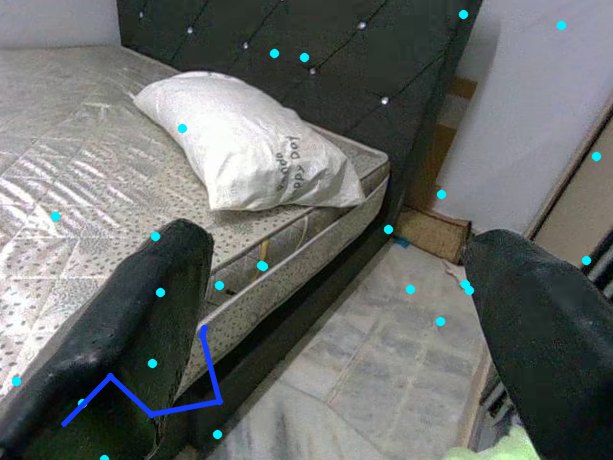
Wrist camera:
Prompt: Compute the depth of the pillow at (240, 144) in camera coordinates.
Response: It's roughly 78.6 cm from the lens.

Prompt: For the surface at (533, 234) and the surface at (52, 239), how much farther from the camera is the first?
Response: Estimated 84.1 cm.

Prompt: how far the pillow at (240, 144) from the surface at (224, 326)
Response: Around 35.6 cm, point to point.

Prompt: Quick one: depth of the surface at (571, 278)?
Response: 7.2 cm from the camera.

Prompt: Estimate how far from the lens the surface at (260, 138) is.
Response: Somewhere near 80.9 cm.

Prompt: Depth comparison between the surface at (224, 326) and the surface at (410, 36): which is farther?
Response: The surface at (410, 36) is more distant.

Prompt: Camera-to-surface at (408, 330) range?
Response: I'd say 120.6 cm.

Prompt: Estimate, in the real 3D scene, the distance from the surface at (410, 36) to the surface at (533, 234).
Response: About 88.7 cm, straight-line.

